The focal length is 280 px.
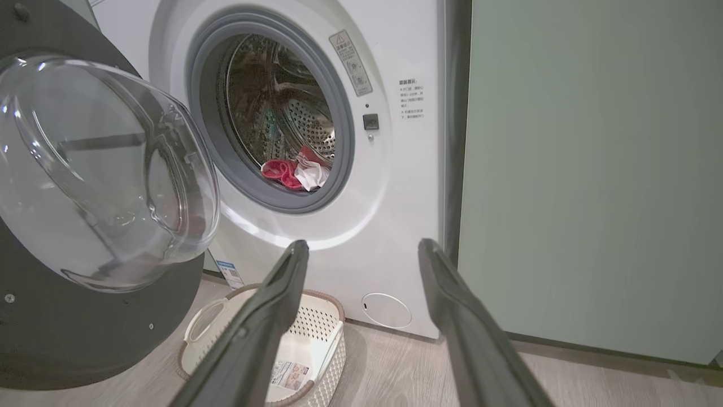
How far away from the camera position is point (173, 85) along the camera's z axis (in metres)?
0.507

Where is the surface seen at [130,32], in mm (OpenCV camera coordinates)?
(-401, -337, 451)

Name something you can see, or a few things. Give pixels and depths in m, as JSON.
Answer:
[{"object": "grey warning sticker", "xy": [351, 63], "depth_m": 0.378}]

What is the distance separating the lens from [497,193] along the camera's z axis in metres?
0.400

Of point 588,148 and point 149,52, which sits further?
point 149,52

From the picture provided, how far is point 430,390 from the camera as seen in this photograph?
0.553 meters

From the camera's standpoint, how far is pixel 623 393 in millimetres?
493

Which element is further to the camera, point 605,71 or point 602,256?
point 602,256

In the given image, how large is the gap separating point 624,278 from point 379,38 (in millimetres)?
487

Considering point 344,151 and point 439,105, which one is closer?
point 439,105

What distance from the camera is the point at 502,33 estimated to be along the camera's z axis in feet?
0.986

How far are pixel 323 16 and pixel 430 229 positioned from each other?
1.125 feet

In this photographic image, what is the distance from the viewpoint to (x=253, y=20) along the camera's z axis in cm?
39.1

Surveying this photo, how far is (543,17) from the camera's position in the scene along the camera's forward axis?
28.0 cm

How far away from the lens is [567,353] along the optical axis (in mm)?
577

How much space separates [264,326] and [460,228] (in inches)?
16.69

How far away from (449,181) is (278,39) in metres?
0.326

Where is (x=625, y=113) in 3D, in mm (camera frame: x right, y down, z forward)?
(297, -129, 299)
